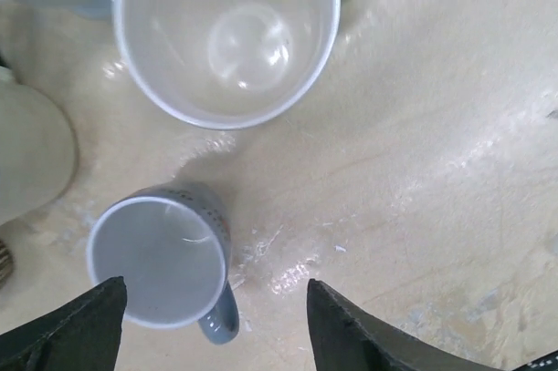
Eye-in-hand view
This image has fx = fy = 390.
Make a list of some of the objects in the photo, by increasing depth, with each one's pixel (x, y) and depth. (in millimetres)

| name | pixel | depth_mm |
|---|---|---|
| white bowl | [209, 64] | 242 |
| white enamel mug | [170, 243] | 275 |

